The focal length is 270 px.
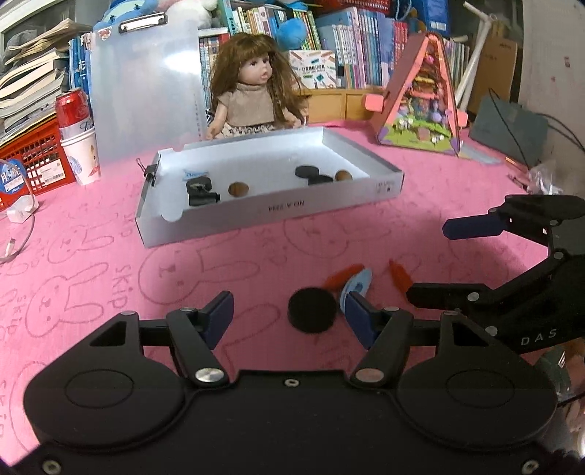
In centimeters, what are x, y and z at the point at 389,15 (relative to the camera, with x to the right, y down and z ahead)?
(28.5, -62.2, 56.7)

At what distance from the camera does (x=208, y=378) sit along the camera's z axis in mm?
57

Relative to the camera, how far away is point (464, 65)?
1.905ft

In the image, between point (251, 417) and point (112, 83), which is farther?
point (112, 83)

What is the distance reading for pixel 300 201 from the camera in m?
0.279

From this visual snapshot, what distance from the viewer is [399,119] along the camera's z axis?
478 mm

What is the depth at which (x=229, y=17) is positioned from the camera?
0.454 meters

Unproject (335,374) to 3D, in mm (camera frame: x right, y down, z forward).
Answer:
(11, 36, 61)

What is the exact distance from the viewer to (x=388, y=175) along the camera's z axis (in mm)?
302

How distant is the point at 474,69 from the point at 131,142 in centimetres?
91.1

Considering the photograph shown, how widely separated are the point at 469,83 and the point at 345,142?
1.822 feet

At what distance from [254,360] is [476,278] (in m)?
0.205

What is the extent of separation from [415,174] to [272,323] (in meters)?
0.335

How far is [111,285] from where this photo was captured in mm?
206

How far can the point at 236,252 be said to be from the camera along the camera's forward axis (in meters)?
0.244

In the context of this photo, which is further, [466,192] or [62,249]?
[466,192]

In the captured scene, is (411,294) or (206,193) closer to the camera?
(411,294)

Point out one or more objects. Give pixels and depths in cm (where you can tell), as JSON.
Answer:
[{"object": "paper cup", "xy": [82, 160], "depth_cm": 38.4}, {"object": "white box", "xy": [270, 212], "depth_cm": 27.4}, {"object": "clear clipboard", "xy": [146, 84]}, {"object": "red crate", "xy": [33, 157]}, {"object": "cable", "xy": [18, 248]}, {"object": "doll", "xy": [252, 95], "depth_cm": 46.8}]
